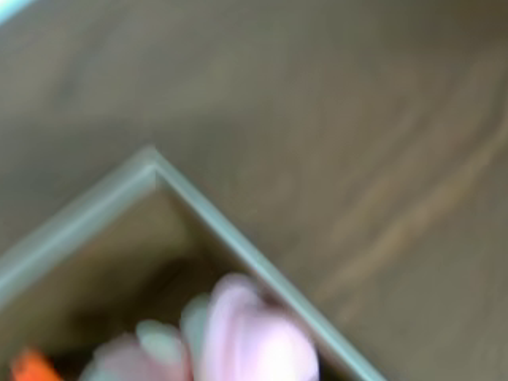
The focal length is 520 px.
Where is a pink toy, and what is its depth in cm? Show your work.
Pixel: (251, 348)
Opposite edges: (194, 360), (302, 331)
Span in pixels = sqrt((302 - 194)**2 + (360 - 331)**2) = 112 px
Physical span ~ 4.0 cm
Depth = focal length * physical span / span in pixels = 520 * 4.0 / 112 = 18.6 cm
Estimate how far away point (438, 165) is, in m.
0.307
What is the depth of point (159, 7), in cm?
37.9
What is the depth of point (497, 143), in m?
0.309
